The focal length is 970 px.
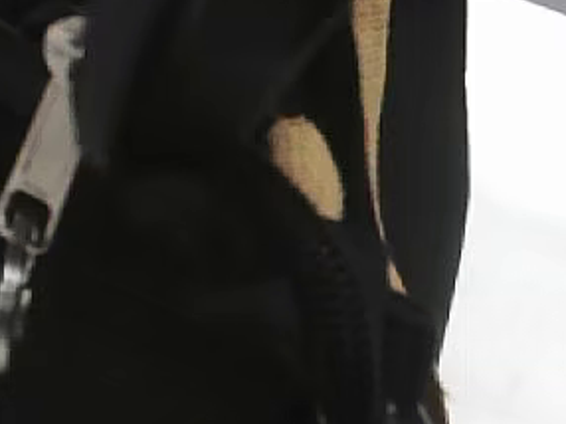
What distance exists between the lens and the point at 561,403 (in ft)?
1.254

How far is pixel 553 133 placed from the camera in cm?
55.3

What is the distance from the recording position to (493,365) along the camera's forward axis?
39.2 centimetres

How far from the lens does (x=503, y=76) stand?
602mm

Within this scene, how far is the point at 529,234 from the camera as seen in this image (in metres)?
0.470

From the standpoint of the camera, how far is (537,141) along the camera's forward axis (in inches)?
21.40

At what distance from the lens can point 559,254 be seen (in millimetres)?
460

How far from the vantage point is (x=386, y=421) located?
0.106 meters

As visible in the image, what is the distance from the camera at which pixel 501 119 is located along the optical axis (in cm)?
55.8
